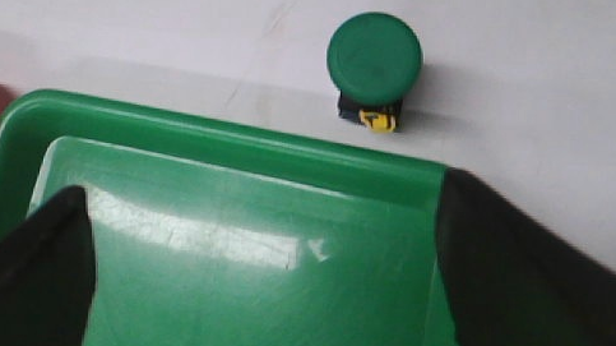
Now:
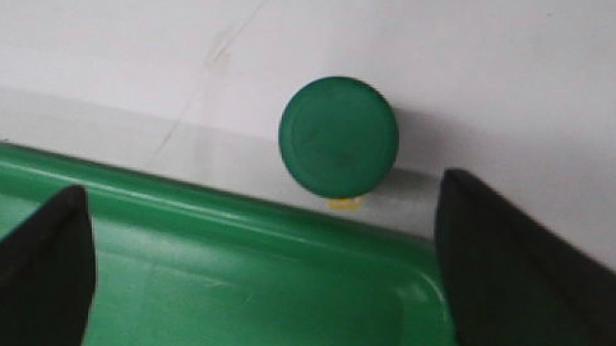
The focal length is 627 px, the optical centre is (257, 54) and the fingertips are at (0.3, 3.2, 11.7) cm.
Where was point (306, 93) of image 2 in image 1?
[347, 26]
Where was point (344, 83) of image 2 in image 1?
[378, 16]
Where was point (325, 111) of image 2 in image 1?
[363, 35]
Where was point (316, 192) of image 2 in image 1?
[357, 101]
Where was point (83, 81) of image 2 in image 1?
[164, 51]
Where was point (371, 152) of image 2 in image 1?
[400, 67]
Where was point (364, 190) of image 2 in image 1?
[395, 101]
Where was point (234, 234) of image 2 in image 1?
[287, 163]
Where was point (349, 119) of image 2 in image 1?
[381, 40]
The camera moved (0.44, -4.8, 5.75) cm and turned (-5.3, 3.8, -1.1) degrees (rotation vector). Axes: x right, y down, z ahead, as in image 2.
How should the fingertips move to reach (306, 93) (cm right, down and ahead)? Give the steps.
In image 1: (347, 26)
Lens distortion: small
Corrected for the turn = (347, 26) rotated by (5.3, -3.8, 1.1) degrees = (307, -31)
Shift in y = -31 − 93 = -124 px
Pixels from centre = -31 − 54 = -85 px
Depth = (focal length × move down − pixels from centre × move ahead) / shift = (627 × (-4.8) − (-85) × 5.75) / (-124) = (-3009.6 − (-488.75)) / (-124) = -2520.85 / (-124) = 20.3 cm
Right of the camera = (x − centre x) × depth / focal length = (306 − 257) × 20.3 / 627 = 1.6 cm
Down from the camera = (y − centre y) × depth / focal length = (93 − 54) × 20.3 / 627 = 1.3 cm
Offset = (right, down, depth) − fingertips = (1.6, 1.3, 20.3) − (0.3, 3.2, 11.7) = (1.3, -1.9, 8.6) cm
If I closed now, would that point be between the fingertips? no
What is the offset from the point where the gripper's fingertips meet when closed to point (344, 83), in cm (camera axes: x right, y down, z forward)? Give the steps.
In image 1: (378, 16)
Lens distortion: small
Corrected for the turn = (378, 16) rotated by (5.3, -3.8, 1.1) degrees = (338, -40)
Shift in y = -40 − 83 = -123 px
Pixels from centre = -40 − 54 = -94 px
Depth = (focal length × move down − pixels from centre × move ahead) / shift = (627 × (-4.8) − (-94) × 5.75) / (-123) = (-3009.6 − (-540.5)) / (-123) = -2469.1 / (-123) = 20.1 cm
Right of the camera = (x − centre x) × depth / focal length = (344 − 257) × 20.1 / 627 = 2.8 cm
Down from the camera = (y − centre y) × depth / focal length = (83 − 54) × 20.1 / 627 = 0.9 cm
Offset = (right, down, depth) − fingertips = (2.8, 0.9, 20.1) − (0.3, 3.2, 11.7) = (2.5, -2.3, 8.4) cm
If I closed now, would that point be between the fingertips? no
